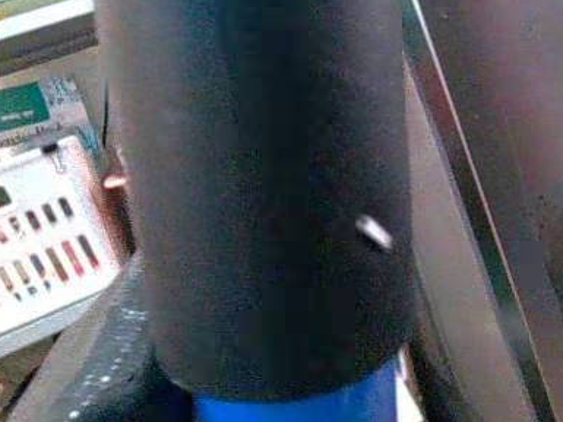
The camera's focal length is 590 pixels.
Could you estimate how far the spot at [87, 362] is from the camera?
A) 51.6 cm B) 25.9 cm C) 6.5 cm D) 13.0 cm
C
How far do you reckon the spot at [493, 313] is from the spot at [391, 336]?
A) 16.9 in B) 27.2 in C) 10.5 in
B
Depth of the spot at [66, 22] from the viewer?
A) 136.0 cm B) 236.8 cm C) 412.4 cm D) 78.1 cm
D
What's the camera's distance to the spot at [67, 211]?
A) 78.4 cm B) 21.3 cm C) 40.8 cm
A
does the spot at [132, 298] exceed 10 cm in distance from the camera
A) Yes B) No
B
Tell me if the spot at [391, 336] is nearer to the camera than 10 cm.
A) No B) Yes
B
